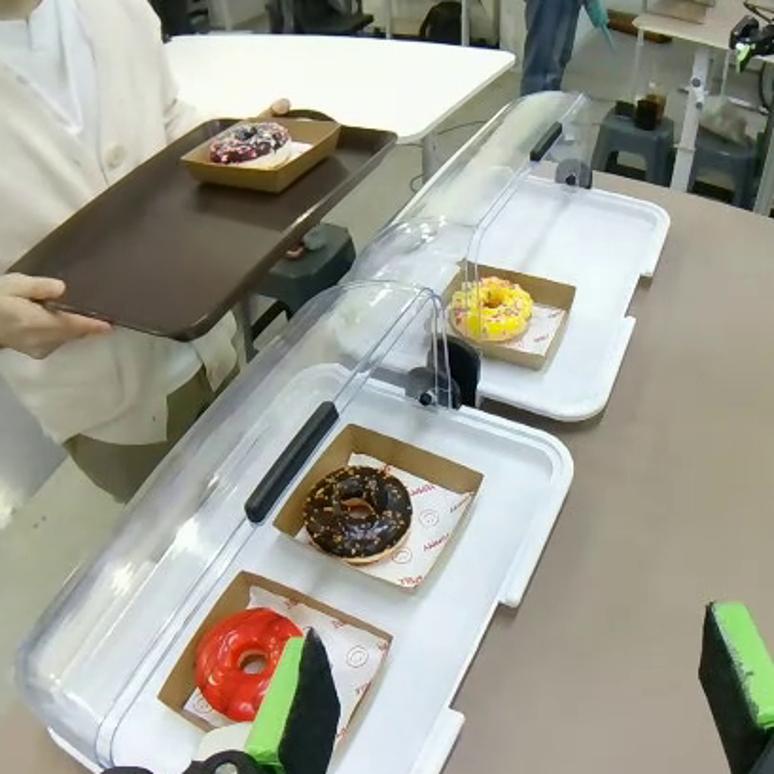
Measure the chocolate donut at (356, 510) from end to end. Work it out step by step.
True size ≈ 9.1 cm
Opposite edges: (305, 514), (411, 514)
Apparent size = 411 − 305 = 106 px
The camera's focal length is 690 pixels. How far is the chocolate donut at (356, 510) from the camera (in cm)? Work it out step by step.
Depth = focal length × true size ÷ apparent size = 690 × 9.1 ÷ 106 = 59.2 cm
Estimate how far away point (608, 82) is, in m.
3.860
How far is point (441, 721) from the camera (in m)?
0.468
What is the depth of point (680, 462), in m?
0.658
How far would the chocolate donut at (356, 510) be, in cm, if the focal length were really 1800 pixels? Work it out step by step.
Depth = focal length × true size ÷ apparent size = 1800 × 9.1 ÷ 106 = 154.5 cm
